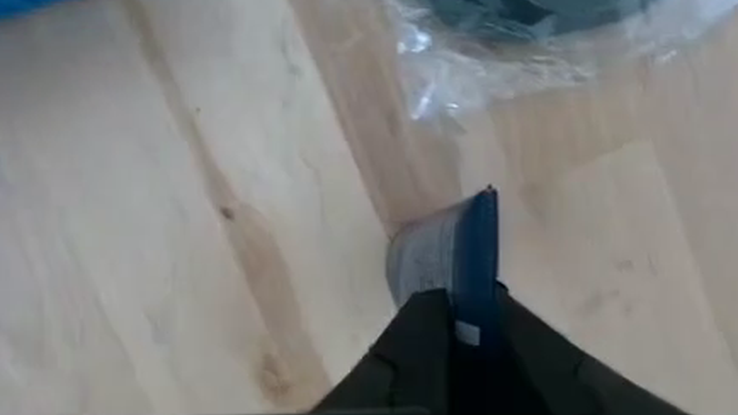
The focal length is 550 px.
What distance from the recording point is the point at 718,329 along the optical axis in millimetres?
179

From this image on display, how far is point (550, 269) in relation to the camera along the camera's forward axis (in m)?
0.179

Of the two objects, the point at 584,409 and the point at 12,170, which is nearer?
the point at 584,409

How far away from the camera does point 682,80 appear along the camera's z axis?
17.4 centimetres

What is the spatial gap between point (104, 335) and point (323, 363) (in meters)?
0.071

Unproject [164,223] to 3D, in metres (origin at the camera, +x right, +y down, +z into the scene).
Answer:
(-0.065, 0.005, 0.180)

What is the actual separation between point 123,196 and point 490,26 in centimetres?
12.7

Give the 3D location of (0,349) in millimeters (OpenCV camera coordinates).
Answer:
(-117, 45, 183)

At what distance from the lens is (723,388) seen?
0.590ft

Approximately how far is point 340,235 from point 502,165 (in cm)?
5.7

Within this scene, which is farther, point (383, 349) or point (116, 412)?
point (116, 412)

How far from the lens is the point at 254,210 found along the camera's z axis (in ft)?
0.588

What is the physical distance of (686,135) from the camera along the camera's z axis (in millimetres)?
175

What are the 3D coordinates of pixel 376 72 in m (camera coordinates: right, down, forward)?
(0.003, -0.043, 0.176)

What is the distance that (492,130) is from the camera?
0.577ft

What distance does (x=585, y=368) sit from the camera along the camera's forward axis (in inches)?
2.72

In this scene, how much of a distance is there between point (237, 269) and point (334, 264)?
0.031 meters

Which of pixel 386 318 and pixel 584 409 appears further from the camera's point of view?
pixel 386 318

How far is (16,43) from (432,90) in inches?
5.13

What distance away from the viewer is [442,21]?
0.168 metres

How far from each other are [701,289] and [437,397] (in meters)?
0.155
